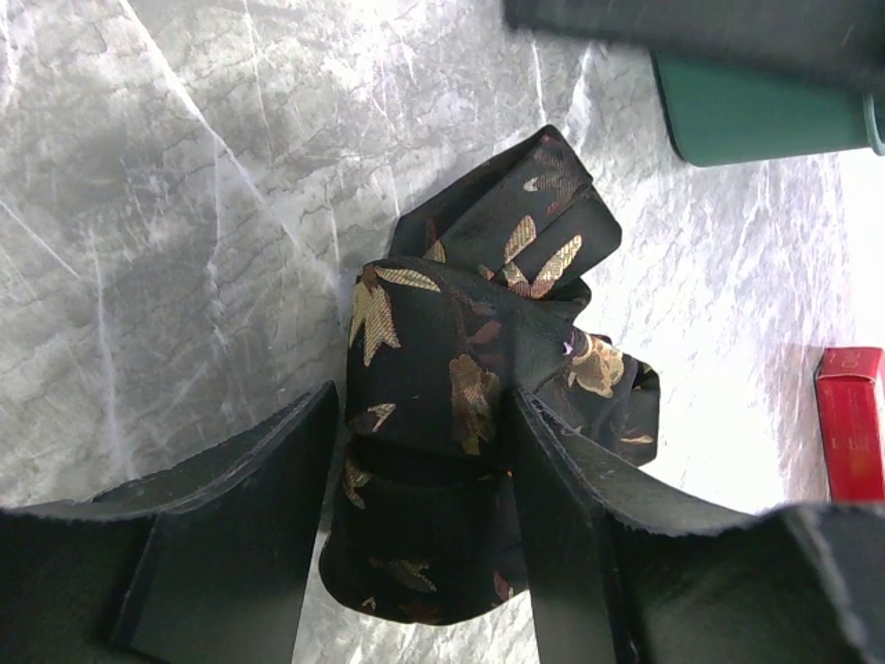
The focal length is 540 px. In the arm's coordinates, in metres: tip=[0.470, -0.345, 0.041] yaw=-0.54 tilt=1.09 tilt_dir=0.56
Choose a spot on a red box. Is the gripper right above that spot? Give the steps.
Red box: pixel (852, 372)
Spot straight below the gripper: (419, 399)
Gap right in the picture ≈ 0.445 m
Gap up in the picture ≈ -0.001 m
Picture right, in the arm's axes = (cos(yaw), sin(yaw)) = (cos(-0.54), sin(-0.54)) = (0.858, -0.514)
Picture up, in the arm's axes = (-sin(yaw), cos(yaw)) = (0.514, 0.858)
Move = gap right * picture right + gap up * picture up = 0.445 * (0.858, -0.514) + (-0.001) * (0.514, 0.858) = (0.381, -0.230) m
Goal = tip + move = (0.470, -0.345) + (0.381, -0.230) = (0.851, -0.575) m
Distance to move = sqrt(0.381^2 + (-0.230)^2) = 0.445 m
Lined up (within 0.02 m)? 0.445 >= 0.02, so no
